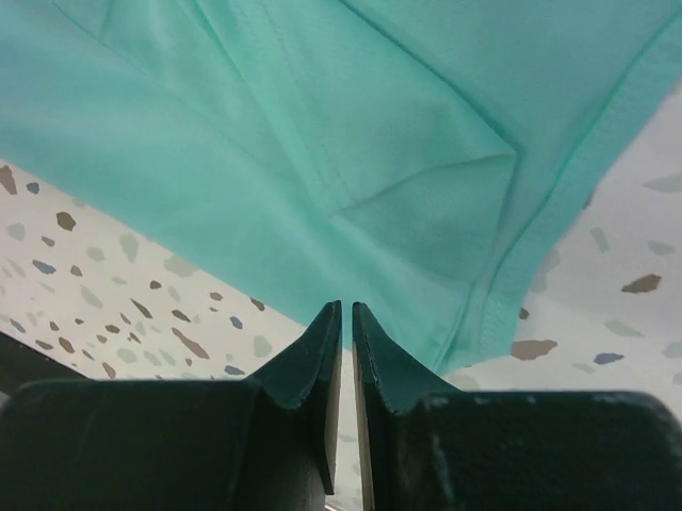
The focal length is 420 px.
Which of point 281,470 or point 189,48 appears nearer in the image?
point 281,470

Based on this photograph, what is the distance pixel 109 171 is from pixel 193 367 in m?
0.150

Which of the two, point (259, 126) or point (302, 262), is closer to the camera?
point (259, 126)

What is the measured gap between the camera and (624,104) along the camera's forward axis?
127 millimetres

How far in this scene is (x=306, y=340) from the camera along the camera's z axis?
0.344 feet

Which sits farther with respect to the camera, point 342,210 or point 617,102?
point 342,210

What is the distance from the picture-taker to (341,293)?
20.3cm

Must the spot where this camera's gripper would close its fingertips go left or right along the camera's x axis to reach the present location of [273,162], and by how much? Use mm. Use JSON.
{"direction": "left", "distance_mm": 31}

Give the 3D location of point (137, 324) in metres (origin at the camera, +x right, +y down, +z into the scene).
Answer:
(-0.145, 0.043, 0.286)

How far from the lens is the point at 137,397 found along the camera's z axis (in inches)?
1.31

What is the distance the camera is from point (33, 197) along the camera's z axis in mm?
244

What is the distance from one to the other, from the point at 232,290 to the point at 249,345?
44 millimetres

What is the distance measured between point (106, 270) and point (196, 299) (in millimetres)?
66

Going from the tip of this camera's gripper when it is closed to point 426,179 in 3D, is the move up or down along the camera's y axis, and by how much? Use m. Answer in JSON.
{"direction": "up", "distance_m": 0.049}

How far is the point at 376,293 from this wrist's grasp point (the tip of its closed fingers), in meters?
0.050

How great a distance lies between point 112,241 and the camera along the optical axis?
9.61 inches

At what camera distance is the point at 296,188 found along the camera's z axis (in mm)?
179

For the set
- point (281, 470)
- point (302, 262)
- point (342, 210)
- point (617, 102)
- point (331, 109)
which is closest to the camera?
point (281, 470)

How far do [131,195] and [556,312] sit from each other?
0.208m

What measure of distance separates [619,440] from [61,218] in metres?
0.292

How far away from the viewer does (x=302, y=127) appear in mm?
158

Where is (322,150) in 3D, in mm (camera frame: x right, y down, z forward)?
(-10, -43, 161)

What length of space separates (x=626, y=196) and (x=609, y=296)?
0.044m

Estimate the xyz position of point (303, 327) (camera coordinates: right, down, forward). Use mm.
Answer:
(-26, 36, 233)

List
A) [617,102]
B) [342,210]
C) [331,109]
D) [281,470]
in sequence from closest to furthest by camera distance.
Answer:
[281,470] < [617,102] < [331,109] < [342,210]

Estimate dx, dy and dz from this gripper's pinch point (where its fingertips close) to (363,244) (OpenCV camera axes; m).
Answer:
(0.008, -0.026, 0.034)

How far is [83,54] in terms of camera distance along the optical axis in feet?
0.574
